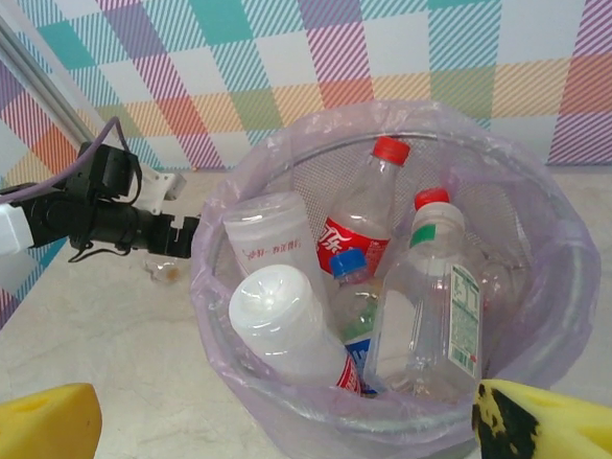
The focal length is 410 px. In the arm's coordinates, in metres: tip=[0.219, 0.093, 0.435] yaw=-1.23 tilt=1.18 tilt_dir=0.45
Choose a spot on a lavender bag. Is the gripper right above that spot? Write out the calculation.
Lavender bag: at (565, 268)
Going straight down, the gripper lands: below the image
Error right in the image ≈ 0.137 m
Error up in the image ≈ 0.113 m
Image right, in the arm's axes = (cos(yaw), sin(yaw)) = (cos(-1.23), sin(-1.23)) = (0.334, -0.942)
Image up, in the arm's axes = (-sin(yaw), cos(yaw)) = (0.942, 0.334)
Move = error right × image right + error up × image up = 0.137 × (0.334, -0.942) + 0.113 × (0.942, 0.334) = (0.152, -0.091) m
New position = tip + move = (0.219, 0.093) + (0.152, -0.091) = (0.371, 0.002) m
Distance to move = √(0.152² + (-0.091)²) = 0.177 m
Lined up (within 0.02 m)? 0.177 ≥ 0.02, so no
